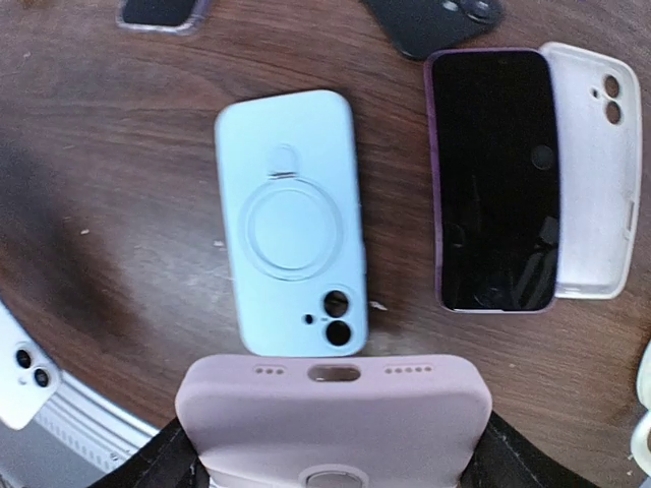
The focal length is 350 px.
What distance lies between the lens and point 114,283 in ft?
0.733

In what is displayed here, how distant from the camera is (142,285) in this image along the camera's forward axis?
8.64 inches

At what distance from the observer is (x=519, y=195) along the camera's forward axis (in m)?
0.164

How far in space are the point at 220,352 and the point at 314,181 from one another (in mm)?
133

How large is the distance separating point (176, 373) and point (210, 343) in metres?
0.046

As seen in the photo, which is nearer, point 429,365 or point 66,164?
point 429,365

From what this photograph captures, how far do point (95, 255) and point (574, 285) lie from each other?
335 mm

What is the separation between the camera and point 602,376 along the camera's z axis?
0.618ft

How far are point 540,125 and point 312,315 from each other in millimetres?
165

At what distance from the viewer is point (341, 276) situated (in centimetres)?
18.6

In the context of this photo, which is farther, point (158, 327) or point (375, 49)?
point (158, 327)

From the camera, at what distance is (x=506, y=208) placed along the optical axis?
0.167 m

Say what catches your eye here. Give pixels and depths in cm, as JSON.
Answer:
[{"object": "light blue case", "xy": [292, 218], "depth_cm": 18.5}, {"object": "pink phone case", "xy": [335, 417], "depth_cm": 6.5}, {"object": "white case", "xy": [595, 168], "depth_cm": 16.3}, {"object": "purple-rimmed phone", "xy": [495, 178], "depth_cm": 16.6}]

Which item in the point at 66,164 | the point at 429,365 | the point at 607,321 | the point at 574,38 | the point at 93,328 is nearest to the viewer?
the point at 429,365

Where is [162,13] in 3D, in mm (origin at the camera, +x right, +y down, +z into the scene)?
(-111, -150, 175)

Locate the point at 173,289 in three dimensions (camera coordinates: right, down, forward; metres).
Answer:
(-0.106, 0.032, 0.216)

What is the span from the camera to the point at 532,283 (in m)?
0.168

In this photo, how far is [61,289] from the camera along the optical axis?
23.5cm
